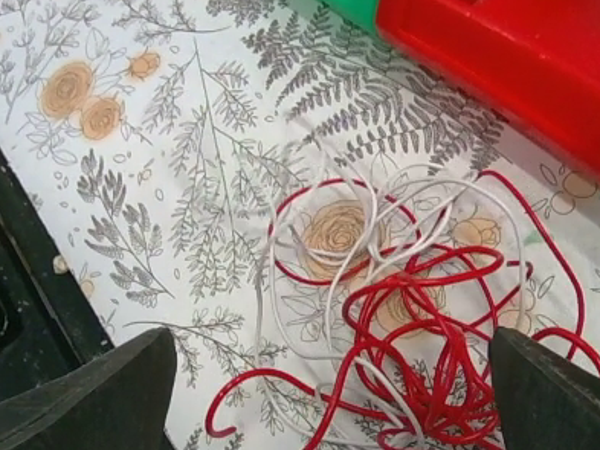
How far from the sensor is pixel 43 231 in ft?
1.14

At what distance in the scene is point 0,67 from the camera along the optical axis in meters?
0.41

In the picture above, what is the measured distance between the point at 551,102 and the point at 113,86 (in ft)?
0.82

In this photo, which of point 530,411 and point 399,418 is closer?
point 530,411

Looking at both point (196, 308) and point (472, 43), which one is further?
point (196, 308)

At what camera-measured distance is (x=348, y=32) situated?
304 millimetres

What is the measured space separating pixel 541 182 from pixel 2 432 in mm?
210

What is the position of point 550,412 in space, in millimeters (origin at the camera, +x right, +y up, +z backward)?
(45, -34, -104)

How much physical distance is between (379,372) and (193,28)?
228 mm

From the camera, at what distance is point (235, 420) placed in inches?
9.78

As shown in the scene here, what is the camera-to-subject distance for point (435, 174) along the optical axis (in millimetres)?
255

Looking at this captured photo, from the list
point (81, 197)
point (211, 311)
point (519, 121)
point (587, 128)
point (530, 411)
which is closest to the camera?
point (530, 411)

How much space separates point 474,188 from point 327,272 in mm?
71

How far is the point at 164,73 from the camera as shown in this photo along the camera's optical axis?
1.137 feet

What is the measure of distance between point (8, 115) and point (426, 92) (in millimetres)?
266

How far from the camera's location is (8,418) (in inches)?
3.49

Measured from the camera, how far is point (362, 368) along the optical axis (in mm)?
232

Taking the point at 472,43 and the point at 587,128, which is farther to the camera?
the point at 472,43

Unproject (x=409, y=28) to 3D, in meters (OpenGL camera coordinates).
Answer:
(0.045, 0.079, -0.245)

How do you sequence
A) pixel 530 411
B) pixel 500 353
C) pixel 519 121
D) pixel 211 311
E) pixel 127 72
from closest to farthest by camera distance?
pixel 530 411 → pixel 500 353 → pixel 519 121 → pixel 211 311 → pixel 127 72

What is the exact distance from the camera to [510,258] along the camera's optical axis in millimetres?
229

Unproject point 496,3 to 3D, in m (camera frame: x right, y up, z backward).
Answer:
(0.089, 0.100, -0.272)

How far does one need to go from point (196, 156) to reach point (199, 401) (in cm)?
12.5
